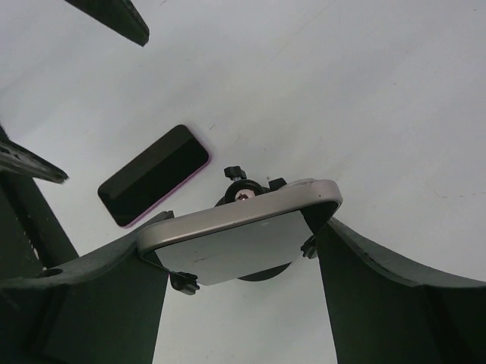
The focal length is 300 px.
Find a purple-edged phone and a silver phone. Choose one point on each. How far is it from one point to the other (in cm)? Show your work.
Purple-edged phone: pixel (176, 157), depth ≈ 39.0 cm
Silver phone: pixel (238, 239), depth ≈ 10.7 cm
Difference across the image ≈ 10.5 cm
Depth difference = 39.0 - 10.7 = 28.3 cm
Total distance = sqrt(difference across the image^2 + depth difference^2) = sqrt(10.5^2 + 28.3^2) = 30.2 cm
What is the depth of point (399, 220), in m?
0.350
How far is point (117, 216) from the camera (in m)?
0.376
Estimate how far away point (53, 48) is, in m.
0.466
